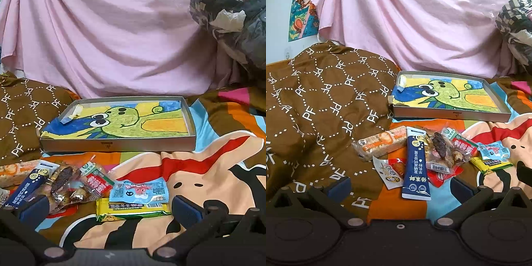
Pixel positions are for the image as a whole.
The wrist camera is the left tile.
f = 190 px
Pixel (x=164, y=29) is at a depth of 0.647 metres.
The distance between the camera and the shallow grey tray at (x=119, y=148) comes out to 0.396 metres.
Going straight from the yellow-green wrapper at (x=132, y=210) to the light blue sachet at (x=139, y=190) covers 0.038 metres.
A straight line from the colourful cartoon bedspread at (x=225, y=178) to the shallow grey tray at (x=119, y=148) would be 0.219 metres long.
